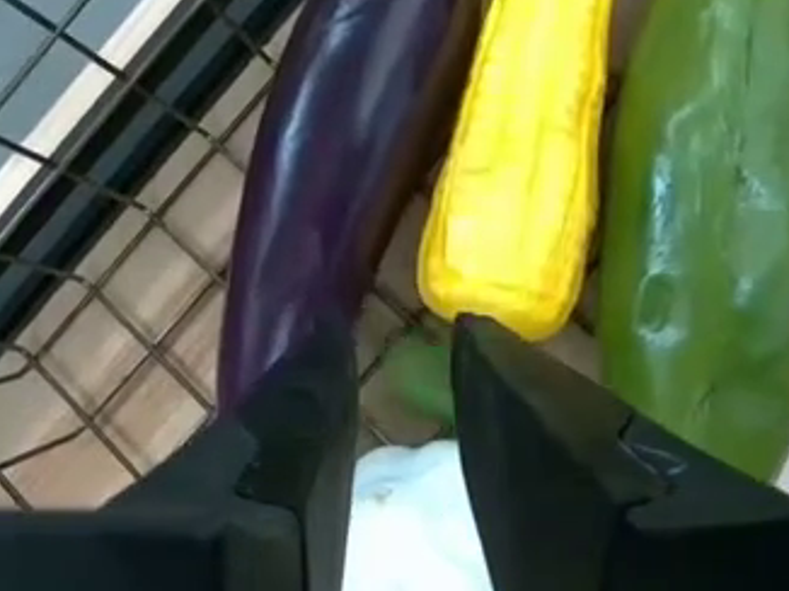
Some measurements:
best vertical move in the frame to get away from the green cucumber at (724, 129): down
The purple eggplant at (340, 151) sits, compared with the green cucumber at (724, 129), to the left in the photo.
